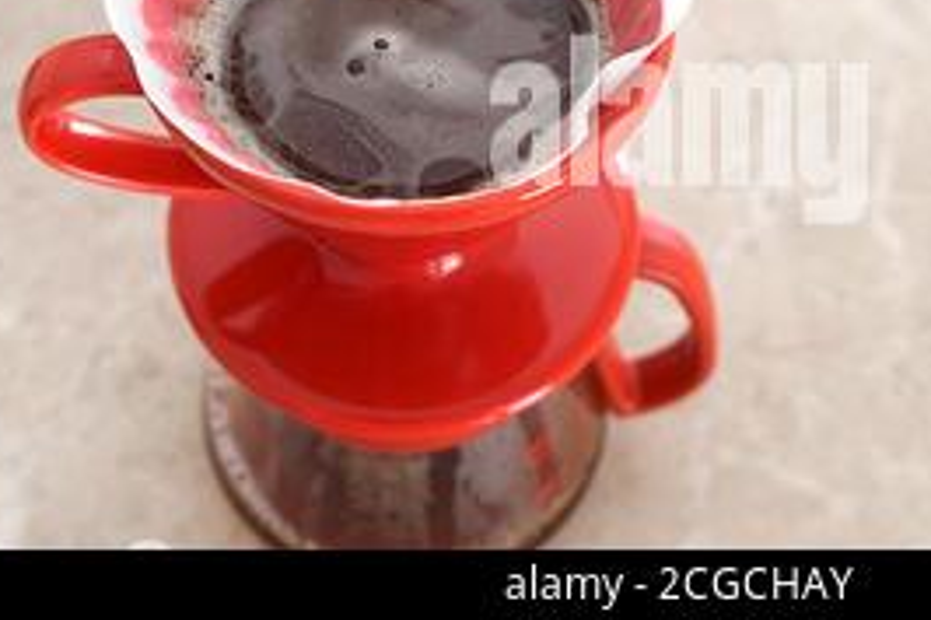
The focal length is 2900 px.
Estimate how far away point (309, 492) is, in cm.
73.6
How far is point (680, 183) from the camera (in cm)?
81.4
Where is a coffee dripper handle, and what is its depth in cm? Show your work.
Location: (99, 138)
Edge pixels: (33, 64), (194, 194)
Apparent span = √((194 - 33)² + (194 - 64)²) = 207 px
Actual span ≈ 4.5 cm
Depth = focal length × actual span / apparent span = 2900 × 4.5 / 207 = 63.0 cm
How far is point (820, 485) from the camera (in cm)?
76.5
